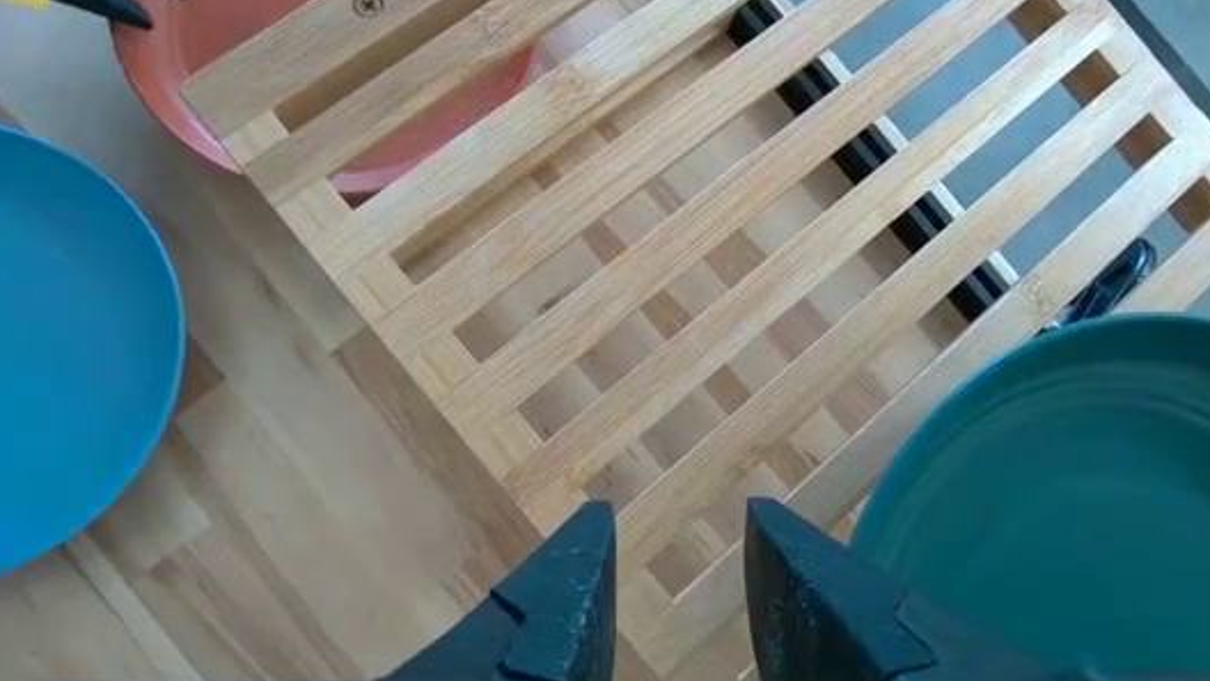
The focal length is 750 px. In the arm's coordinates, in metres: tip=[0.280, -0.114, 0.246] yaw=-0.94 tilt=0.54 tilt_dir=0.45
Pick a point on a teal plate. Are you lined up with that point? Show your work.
Teal plate: pixel (1108, 530)
Where the gripper would land: (616, 534)
Offset right in the image ≈ 0.130 m
Offset up in the image ≈ 0.002 m
Image right, in the arm's axes = (cos(yaw), sin(yaw)) = (cos(-0.94), sin(-0.94)) = (0.590, -0.808)
Image up, in the arm's axes = (-sin(yaw), cos(yaw)) = (0.808, 0.590)
Move = offset right × image right + offset up × image up = 0.130 × (0.590, -0.808) + 0.002 × (0.808, 0.590) = (0.078, -0.104) m
New position = tip + move = (0.280, -0.114) + (0.078, -0.104) = (0.358, -0.218) m
Length of the move = √(0.078² + (-0.104)²) = 0.130 m
Lined up (within 0.02 m)? 0.130 ≥ 0.02, so no
